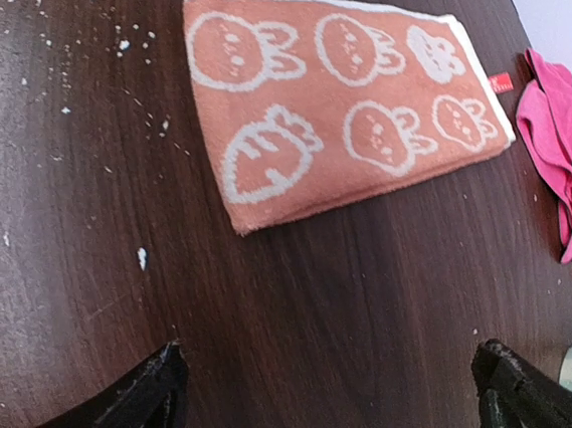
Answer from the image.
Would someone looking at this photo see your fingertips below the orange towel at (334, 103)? yes
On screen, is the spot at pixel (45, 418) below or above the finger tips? below
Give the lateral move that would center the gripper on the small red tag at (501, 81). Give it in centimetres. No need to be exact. 16 cm right
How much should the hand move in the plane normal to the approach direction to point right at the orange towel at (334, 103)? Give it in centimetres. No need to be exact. 0 cm right and 5 cm up
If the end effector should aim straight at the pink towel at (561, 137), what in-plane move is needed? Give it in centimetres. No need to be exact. 27 cm right and 1 cm up
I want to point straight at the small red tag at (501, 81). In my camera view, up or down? up
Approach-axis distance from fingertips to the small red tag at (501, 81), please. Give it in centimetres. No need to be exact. about 24 cm
